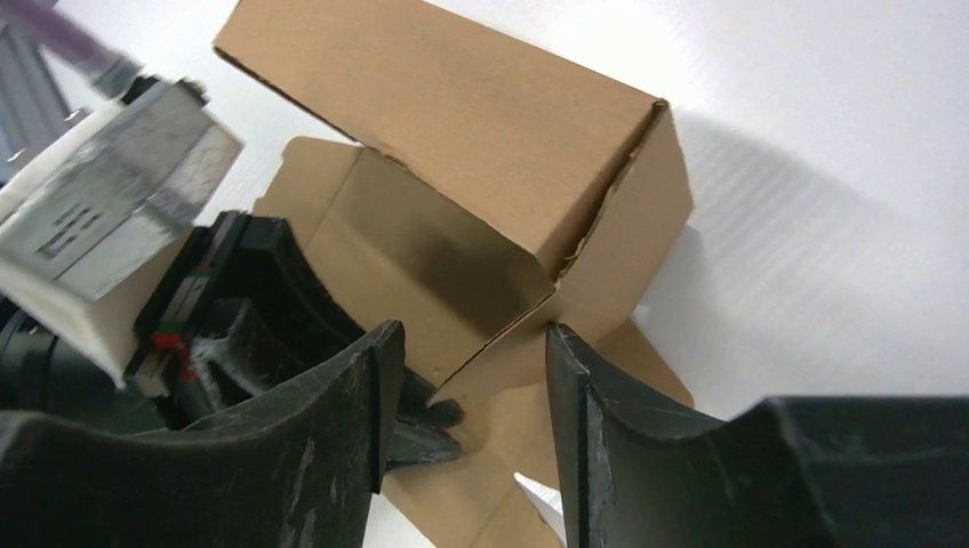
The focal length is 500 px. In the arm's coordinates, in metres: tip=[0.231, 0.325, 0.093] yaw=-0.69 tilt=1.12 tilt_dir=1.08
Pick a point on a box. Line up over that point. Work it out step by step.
Box: pixel (496, 145)
Going straight down, the gripper lands at: (552, 348)
Offset right in the picture: about 0.019 m (measured parallel to the ground, though from here the point appears left of the landing spot)
Offset up in the picture: about 0.045 m
Picture right, in the arm's axes = (cos(yaw), sin(yaw)) = (cos(-0.69), sin(-0.69)) = (0.771, -0.637)
Picture up, in the arm's axes = (-sin(yaw), cos(yaw)) = (0.637, 0.771)
Move = offset right * picture right + offset up * picture up = 0.019 * (0.771, -0.637) + 0.045 * (0.637, 0.771) = (0.043, 0.023) m
New position = tip + move = (0.231, 0.325) + (0.043, 0.023) = (0.274, 0.348) m
Length of the move = sqrt(0.043^2 + 0.023^2) = 0.049 m
Lined up already (within 0.02 m)? 0.049 >= 0.02, so no
